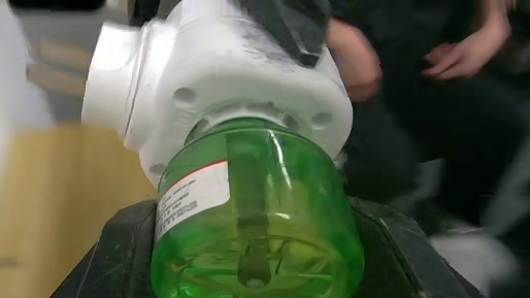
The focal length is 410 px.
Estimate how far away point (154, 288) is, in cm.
8.1
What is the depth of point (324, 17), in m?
0.098
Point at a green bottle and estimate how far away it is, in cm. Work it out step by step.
Position in the image: (258, 251)
Edge pixels: (157, 224), (354, 224)
Span in the image = 354 - 157 = 197 px
Actual span ≈ 3.8 cm
Depth = focal length · actual span / span in the image = 410 · 3.8 / 197 = 7.9 cm
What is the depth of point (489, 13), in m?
0.845
